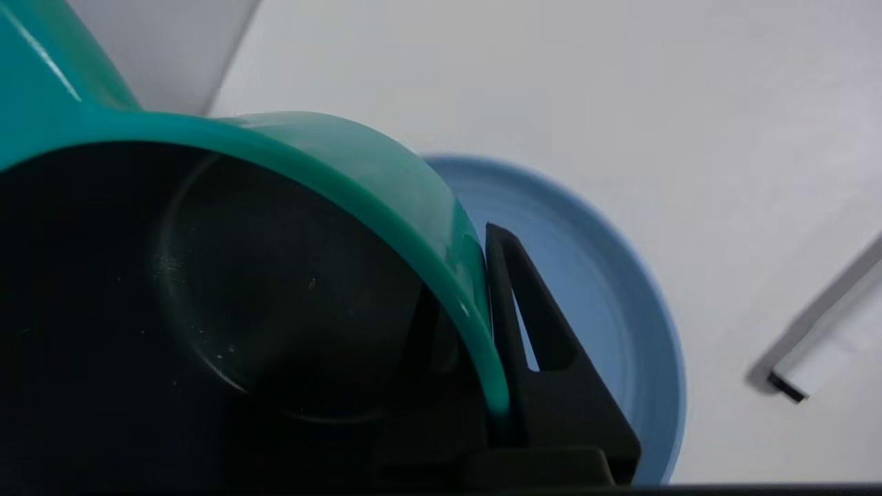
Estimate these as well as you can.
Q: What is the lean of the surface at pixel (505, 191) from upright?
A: about 53 deg
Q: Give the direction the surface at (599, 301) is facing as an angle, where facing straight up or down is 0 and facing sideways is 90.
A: about 13 deg
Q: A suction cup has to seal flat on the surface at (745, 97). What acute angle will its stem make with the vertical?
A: about 0 deg
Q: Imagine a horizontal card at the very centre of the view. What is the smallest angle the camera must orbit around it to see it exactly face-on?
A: about 20 deg
